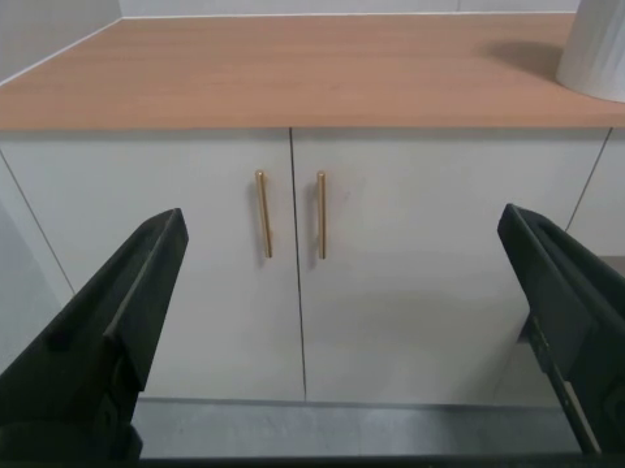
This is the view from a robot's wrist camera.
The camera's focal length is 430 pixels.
is the cabinet doors at pixel column 288, row 234 further away than 35 inches from cam
(yes/no)
No

is the spot at pixel column 488, row 126 further away than 10 inches from cam
(yes/no)
Yes

is the spot at pixel column 529, row 364 further away than 10 inches from cam
(yes/no)
Yes

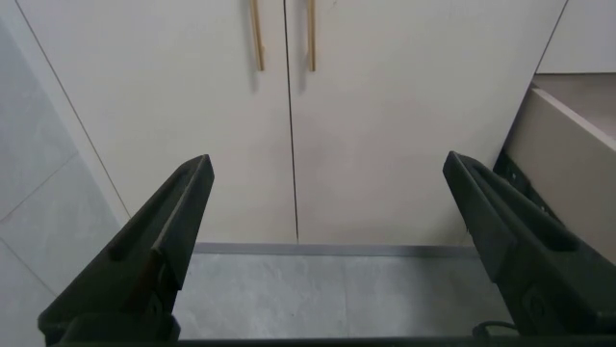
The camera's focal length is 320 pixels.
is the spot at pixel column 254, row 208 further away than 10 inches from cam
(yes/no)
Yes

is the cabinet doors at pixel column 284, row 115 further away than 40 inches from cam
(yes/no)
No

is the spot at pixel column 126, row 171 further away than 30 inches from cam
(yes/no)
No

